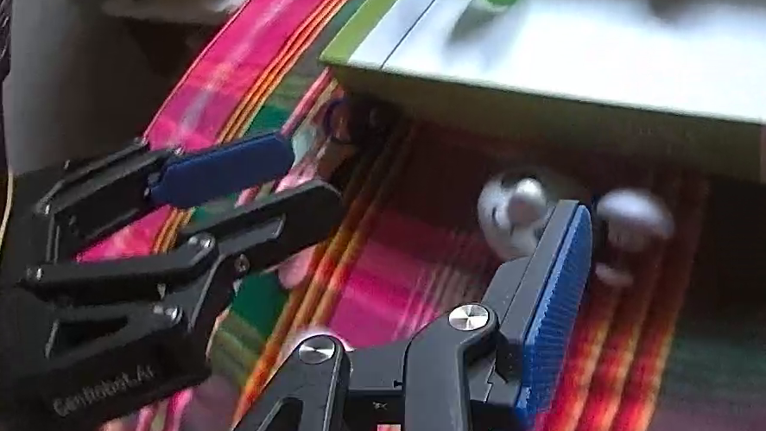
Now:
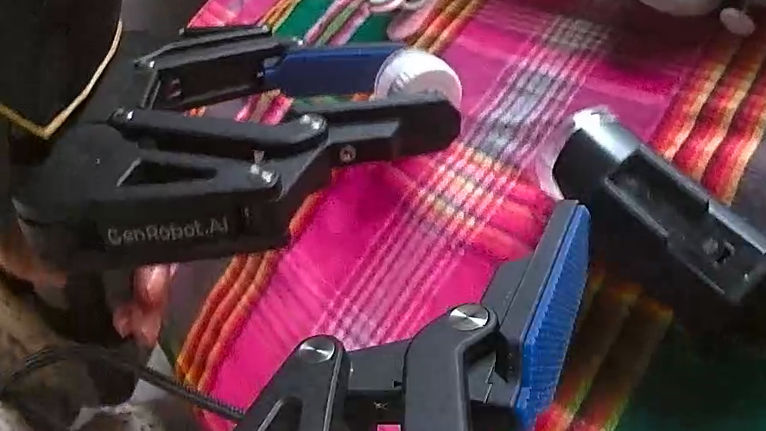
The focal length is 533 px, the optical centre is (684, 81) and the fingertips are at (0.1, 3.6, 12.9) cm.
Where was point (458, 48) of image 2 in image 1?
[347, 303]
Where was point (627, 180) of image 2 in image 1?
out of view
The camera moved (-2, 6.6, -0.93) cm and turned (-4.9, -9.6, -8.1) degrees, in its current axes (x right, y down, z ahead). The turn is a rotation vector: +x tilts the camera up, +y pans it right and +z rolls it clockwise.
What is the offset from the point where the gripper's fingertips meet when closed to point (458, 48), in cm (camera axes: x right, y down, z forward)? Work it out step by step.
In image 1: (347, 303)
Lens distortion: too large to triangulate
Estimated depth ≈ 19.8 cm
Right of the camera ≈ -9.0 cm
Down from the camera ≈ -1.3 cm
Offset = (right, down, depth) − fingertips = (-9.0, -1.3, 19.8) − (0.1, 3.6, 12.9) = (-9.1, -4.9, 6.9) cm
Between the fingers? no
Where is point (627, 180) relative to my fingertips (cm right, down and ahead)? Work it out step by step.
In image 1: out of view, so can't triangulate
Estimated depth ≈ 12.5 cm
Right of the camera = (x − centre x) × depth / focal length = (627 − 684) × 12.5 / 533 = -1.3 cm
Down from the camera = (y − centre y) × depth / focal length = (180 − 81) × 12.5 / 533 = 2.3 cm
Offset = (right, down, depth) − fingertips = (-1.3, 2.3, 12.5) − (0.1, 3.6, 12.9) = (-1.4, -1.3, -0.4) cm
Between the fingers? maybe
